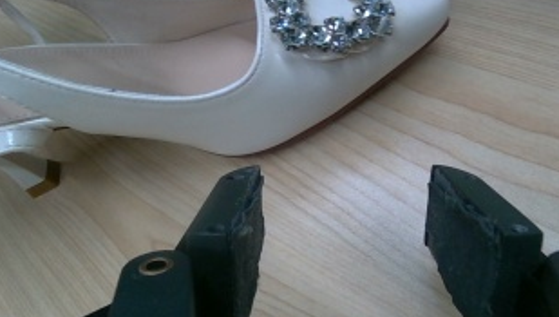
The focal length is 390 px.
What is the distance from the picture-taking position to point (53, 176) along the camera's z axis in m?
0.21

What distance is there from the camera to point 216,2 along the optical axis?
6.93 inches

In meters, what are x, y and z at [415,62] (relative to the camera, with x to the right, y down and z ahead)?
(0.057, -0.040, 0.162)

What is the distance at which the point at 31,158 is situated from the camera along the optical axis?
0.20m

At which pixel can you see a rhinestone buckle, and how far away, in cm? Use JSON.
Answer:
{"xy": [288, 24], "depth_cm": 13.0}

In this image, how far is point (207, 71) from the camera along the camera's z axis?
0.618 ft

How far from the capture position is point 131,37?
19.1 centimetres

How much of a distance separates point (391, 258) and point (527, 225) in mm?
65

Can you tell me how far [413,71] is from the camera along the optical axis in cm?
16.1

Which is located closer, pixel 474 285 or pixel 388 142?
pixel 474 285

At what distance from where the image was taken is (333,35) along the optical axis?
0.13 meters

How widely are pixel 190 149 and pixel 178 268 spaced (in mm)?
122

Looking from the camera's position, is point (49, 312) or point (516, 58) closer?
point (516, 58)

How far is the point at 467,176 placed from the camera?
8.8 cm

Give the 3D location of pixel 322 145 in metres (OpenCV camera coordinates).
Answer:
(0.018, -0.005, 0.159)

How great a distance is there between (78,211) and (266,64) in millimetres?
123

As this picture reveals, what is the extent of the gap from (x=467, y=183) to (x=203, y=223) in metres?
0.06
